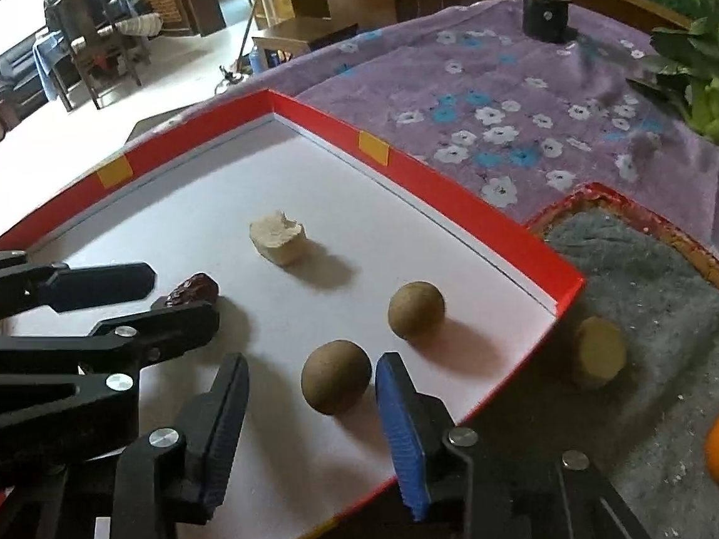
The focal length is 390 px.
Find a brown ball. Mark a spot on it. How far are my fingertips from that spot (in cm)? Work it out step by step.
Where the fingertips would meet: at (309, 373), depth ≈ 12.9 cm
Brown ball: at (338, 368), depth ≈ 12.2 cm
Forward = object depth - fingertip depth = 12.2 - 12.9 = -0.7 cm
Right of the fingertips ≈ 0.9 cm
Down from the fingertips ≈ -0.4 cm
Total distance = sqrt(forward^2 + right^2 + down^2) = sqrt((-0.7)^2 + 0.9^2 + (-0.4)^2) = 1.2 cm
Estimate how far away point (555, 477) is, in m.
0.062
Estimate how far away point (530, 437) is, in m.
0.119
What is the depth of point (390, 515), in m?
0.114
